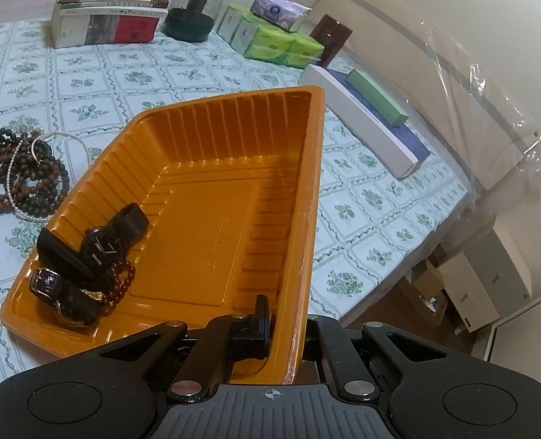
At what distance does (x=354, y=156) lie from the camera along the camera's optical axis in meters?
0.581

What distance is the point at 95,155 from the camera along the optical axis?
285 millimetres

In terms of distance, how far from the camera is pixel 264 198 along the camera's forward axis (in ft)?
0.829

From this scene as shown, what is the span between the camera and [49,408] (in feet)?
0.120

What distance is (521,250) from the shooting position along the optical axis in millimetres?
1152

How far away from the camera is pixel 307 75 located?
0.668 meters

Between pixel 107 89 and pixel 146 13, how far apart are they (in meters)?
0.224

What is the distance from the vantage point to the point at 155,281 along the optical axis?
210 millimetres

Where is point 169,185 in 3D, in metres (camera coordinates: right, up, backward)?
(-0.105, 0.036, -0.292)

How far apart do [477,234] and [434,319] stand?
48.5cm

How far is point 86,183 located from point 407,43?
171.2cm

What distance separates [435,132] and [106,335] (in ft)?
5.199

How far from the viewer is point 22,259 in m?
0.183

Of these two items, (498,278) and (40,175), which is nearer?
(40,175)

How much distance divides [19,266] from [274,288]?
21.3 cm

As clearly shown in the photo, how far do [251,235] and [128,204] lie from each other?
0.115 m

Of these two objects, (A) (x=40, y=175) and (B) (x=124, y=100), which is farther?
(B) (x=124, y=100)

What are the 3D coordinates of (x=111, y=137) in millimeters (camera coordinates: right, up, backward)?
(-193, 101, -311)

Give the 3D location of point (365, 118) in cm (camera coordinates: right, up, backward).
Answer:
(21.4, 23.3, -62.1)

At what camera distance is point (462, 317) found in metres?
1.177

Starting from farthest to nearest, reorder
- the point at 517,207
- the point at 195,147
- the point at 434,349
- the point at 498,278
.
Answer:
the point at 517,207
the point at 498,278
the point at 195,147
the point at 434,349

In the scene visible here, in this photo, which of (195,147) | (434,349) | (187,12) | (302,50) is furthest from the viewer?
(302,50)

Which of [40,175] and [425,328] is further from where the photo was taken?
[425,328]
